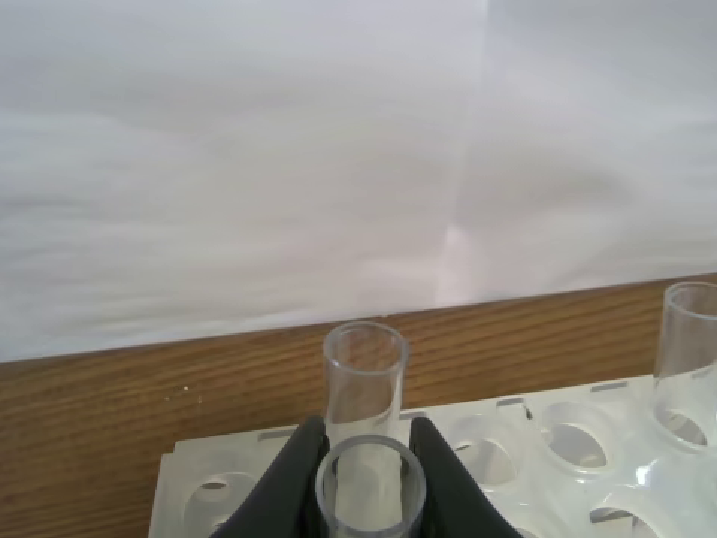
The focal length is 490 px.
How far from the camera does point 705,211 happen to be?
31.4 centimetres

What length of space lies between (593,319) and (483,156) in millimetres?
132

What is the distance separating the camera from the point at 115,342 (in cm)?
28.0

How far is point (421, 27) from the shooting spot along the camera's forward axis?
0.22 m

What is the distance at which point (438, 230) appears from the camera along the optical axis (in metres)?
0.28

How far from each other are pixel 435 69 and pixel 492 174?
0.07 m

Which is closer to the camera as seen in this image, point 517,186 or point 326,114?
point 326,114

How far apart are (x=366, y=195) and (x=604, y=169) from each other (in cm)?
14.2

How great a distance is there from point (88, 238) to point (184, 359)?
8.2cm

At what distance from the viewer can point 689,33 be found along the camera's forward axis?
24.1 cm

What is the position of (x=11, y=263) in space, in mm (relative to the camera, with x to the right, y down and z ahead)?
(-172, -3, 241)

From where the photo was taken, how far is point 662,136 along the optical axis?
274 millimetres

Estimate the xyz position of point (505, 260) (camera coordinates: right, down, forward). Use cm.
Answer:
(9.3, -0.5, 30.2)

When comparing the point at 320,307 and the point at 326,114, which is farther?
the point at 320,307

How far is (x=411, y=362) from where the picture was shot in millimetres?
272

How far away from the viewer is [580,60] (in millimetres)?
239

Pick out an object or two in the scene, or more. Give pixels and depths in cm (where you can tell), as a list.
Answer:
- clear test tube (369, 501)
- white rack (526, 434)
- plain white wall (345, 150): 24.1 cm

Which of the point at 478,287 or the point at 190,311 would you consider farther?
the point at 478,287
